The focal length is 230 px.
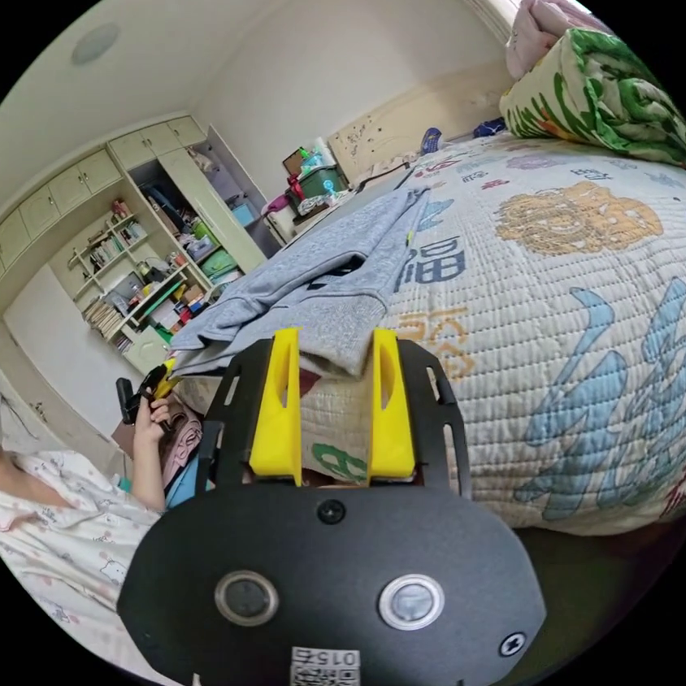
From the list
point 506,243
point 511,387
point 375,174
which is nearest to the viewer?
point 511,387

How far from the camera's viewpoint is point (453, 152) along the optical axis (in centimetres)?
98.4

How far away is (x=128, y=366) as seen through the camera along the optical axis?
2.155m

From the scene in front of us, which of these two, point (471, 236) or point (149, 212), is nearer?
point (471, 236)

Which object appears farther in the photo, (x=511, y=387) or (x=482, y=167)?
(x=482, y=167)

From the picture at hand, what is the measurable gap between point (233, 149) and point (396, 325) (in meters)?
3.846

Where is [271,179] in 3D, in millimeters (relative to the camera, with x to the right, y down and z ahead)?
(-975, -2268, 2613)

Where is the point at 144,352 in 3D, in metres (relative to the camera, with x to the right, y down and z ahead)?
(-2.185, 0.125, 1.963)

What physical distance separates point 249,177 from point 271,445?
12.385 ft

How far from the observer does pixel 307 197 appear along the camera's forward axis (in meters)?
2.311

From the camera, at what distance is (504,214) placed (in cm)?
23.9

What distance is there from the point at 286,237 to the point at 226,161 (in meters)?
1.701

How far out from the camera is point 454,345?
173 mm

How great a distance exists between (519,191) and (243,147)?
11.897ft

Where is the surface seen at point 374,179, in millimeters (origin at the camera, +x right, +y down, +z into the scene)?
(295, -1464, 1747)

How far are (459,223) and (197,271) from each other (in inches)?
119.67

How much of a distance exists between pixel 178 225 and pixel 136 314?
130.2 cm

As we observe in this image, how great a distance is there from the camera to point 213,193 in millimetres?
2506

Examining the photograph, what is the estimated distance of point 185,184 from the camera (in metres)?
2.178

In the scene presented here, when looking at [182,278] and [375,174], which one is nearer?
[375,174]

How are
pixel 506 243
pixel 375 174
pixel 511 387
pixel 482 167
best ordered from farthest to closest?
pixel 375 174
pixel 482 167
pixel 506 243
pixel 511 387

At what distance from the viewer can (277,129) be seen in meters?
2.058

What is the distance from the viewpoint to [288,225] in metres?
2.604
